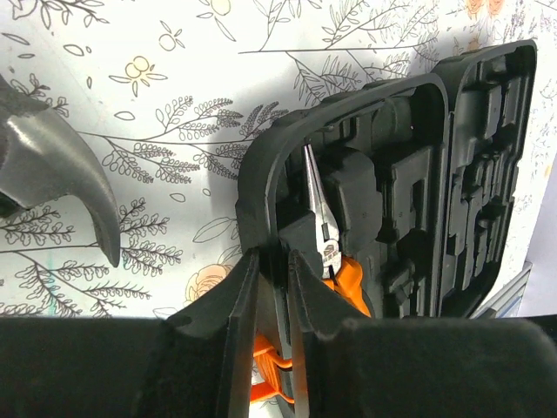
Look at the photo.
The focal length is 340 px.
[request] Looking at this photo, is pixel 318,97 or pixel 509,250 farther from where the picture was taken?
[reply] Pixel 509,250
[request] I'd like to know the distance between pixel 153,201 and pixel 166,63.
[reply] ~0.052 m
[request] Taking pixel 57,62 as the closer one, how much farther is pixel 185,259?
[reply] ~0.048 m
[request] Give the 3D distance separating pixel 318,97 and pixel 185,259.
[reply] ~0.105 m
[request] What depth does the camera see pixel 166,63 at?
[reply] ~0.122 m
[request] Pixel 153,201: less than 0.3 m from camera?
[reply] Yes
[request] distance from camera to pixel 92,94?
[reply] ~0.109 m
